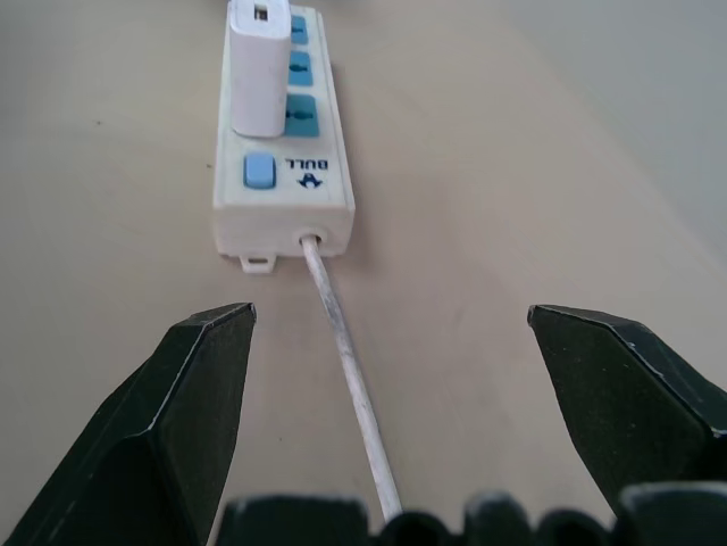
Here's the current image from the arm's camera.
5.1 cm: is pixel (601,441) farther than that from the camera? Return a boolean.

True

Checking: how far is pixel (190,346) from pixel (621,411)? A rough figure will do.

7 cm

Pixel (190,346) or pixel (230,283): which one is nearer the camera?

Pixel (190,346)

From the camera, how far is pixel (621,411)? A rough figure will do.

7 cm

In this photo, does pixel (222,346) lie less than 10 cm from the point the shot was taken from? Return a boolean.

True

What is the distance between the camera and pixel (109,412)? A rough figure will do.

6 cm

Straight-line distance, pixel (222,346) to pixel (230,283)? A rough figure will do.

11 cm

